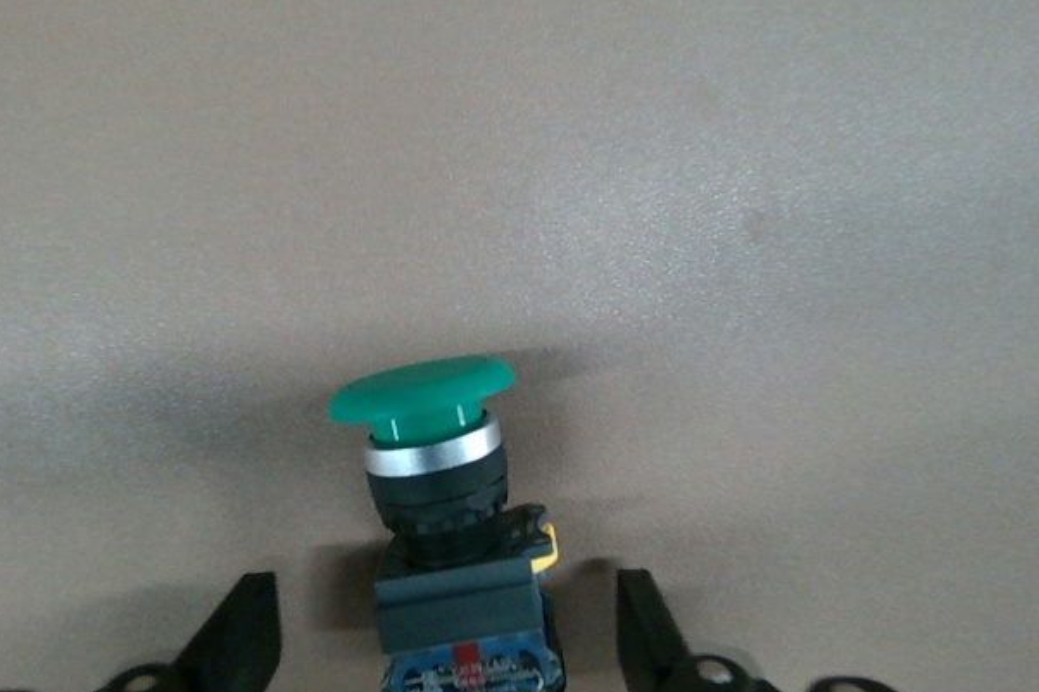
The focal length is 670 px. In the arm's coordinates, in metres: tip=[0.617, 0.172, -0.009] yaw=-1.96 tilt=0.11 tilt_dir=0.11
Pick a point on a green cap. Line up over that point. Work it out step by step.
Green cap: pixel (420, 404)
Going straight down, the gripper lands at: (446, 591)
Offset right in the picture ≈ -0.001 m
Offset up in the picture ≈ 0.049 m
Picture right, in the arm's axes = (cos(yaw), sin(yaw)) = (cos(-1.96), sin(-1.96)) = (-0.379, -0.925)
Picture up, in the arm's axes = (-sin(yaw), cos(yaw)) = (0.925, -0.379)
Move = offset right × picture right + offset up × picture up = -0.001 × (-0.379, -0.925) + 0.049 × (0.925, -0.379) = (0.046, -0.018) m
Target = tip + move = (0.617, 0.172) + (0.046, -0.018) = (0.663, 0.154) m
Distance to move = √(0.046² + (-0.018)²) = 0.049 m
Lined up before moving (within 0.02 m)? 0.049 ≥ 0.02, so no
